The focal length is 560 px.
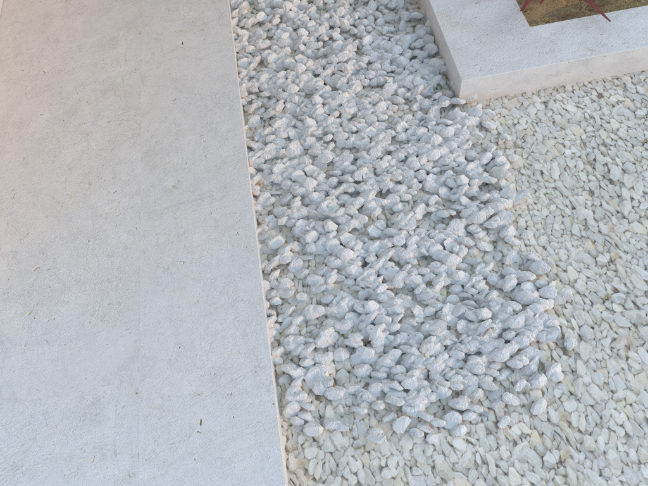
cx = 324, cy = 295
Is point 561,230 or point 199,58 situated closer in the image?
point 561,230

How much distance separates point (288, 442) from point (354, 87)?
1402mm

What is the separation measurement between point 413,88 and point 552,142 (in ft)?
1.86

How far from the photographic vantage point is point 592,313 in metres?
1.70

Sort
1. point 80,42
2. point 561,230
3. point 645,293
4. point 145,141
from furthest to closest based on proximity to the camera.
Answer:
point 80,42 > point 145,141 > point 561,230 > point 645,293

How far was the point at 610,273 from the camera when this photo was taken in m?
1.76

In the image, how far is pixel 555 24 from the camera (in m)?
2.16

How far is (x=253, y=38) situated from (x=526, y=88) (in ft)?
3.84

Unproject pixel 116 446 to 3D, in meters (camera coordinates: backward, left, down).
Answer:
(-1.58, 0.59, 0.43)

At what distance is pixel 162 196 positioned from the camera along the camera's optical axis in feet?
6.58

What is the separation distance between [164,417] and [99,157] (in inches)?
43.2

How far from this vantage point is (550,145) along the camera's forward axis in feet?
6.64

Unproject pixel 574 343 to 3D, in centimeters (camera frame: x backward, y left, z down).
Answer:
(-164, -74, 14)

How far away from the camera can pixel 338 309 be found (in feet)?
5.76

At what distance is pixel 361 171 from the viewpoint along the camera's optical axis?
1.97 meters

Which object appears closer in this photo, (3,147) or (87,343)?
(87,343)

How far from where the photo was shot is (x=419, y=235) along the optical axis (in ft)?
6.11

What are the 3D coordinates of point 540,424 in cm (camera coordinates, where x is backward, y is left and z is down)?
(-155, -60, 36)

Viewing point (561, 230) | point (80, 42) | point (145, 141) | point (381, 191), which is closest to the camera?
point (561, 230)

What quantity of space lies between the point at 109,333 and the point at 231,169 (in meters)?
0.73

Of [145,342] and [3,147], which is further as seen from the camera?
[3,147]

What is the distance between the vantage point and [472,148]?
2050mm

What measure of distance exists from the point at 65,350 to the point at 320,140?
1.15 metres
